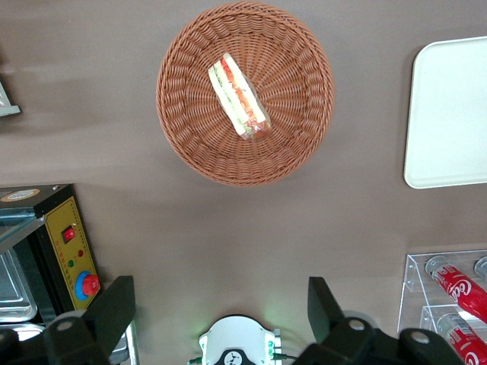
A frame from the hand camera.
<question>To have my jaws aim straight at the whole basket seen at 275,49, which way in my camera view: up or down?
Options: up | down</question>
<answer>up</answer>
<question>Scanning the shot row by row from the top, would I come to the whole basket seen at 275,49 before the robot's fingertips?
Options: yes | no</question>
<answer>yes</answer>
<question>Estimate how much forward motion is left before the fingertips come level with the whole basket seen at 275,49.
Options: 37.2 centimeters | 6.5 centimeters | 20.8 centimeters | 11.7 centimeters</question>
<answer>37.2 centimeters</answer>
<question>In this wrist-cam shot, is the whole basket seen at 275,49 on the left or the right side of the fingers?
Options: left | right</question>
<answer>right</answer>
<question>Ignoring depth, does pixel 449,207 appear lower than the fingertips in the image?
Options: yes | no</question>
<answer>no</answer>
